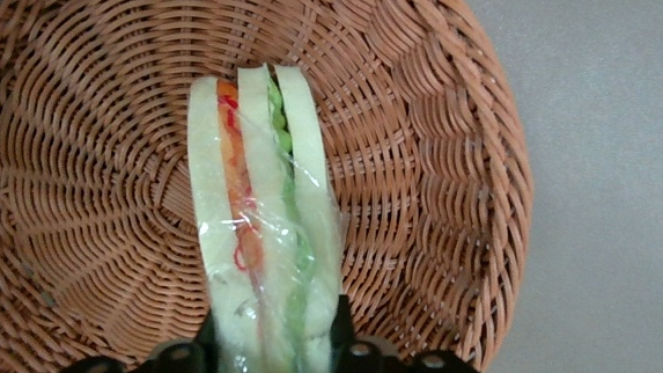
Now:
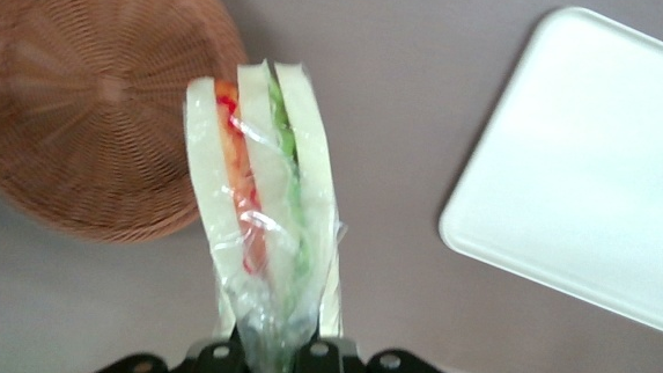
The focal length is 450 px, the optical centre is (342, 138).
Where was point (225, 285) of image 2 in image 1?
moved
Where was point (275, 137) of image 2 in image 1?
moved
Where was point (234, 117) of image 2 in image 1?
moved
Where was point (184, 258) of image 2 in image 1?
out of view
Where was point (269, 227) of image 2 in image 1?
moved
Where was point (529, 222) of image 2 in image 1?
out of view
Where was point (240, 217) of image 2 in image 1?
moved
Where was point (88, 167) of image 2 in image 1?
[92, 301]
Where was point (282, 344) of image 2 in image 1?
moved
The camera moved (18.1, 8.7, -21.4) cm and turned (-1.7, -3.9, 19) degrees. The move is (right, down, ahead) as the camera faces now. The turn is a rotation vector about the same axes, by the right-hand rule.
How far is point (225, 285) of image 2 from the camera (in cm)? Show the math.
Same point in image 1: it moved, so can't triangulate
Estimated depth: about 13.5 cm
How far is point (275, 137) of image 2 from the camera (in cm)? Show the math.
Same point in image 1: it moved, so can't triangulate
Estimated depth: about 16.2 cm
